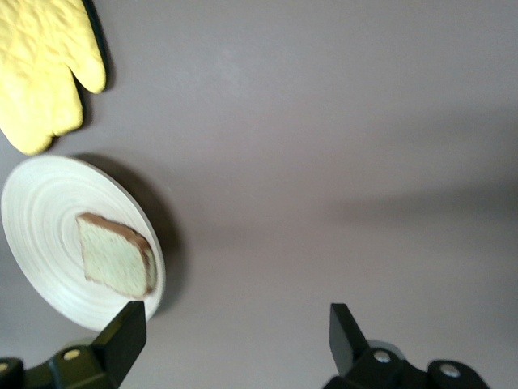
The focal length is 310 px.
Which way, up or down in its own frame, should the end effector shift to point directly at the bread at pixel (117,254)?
It's down in the gripper's frame.

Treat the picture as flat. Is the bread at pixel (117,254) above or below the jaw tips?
The bread at pixel (117,254) appears above the jaw tips in the picture.

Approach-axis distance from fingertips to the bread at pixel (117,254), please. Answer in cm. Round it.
Approx. 28 centimeters.

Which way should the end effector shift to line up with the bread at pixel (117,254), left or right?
Going by the photo, left.

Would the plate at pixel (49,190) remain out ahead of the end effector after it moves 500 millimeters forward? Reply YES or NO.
NO

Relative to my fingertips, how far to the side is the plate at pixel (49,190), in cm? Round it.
31 centimeters left.

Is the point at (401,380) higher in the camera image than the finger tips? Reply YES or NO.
NO.

